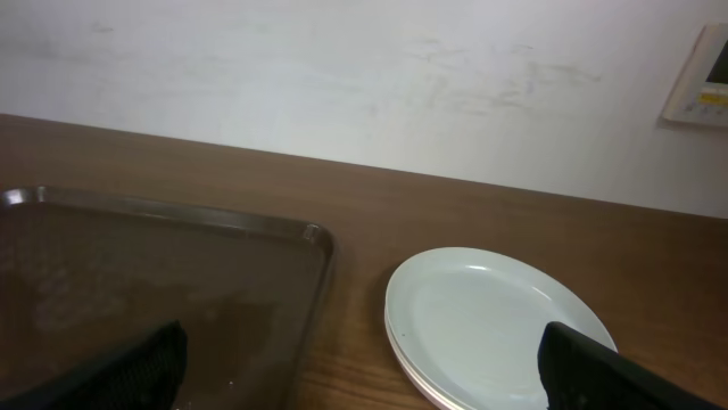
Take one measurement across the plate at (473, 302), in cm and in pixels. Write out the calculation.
True span ≈ 18.5 cm
Opposite edges: (389, 329), (604, 329)
Apparent span = 604 - 389 = 215 px
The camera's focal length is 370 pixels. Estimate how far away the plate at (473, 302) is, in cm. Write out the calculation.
Distance from the camera = focal length × true span / apparent span = 370 × 18.5 / 215 = 31.8 cm
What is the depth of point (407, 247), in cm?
43.2
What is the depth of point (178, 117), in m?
0.656
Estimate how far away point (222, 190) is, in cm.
51.5
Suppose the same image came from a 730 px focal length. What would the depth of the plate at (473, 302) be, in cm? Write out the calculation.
Distance from the camera = focal length × true span / apparent span = 730 × 18.5 / 215 = 62.8 cm
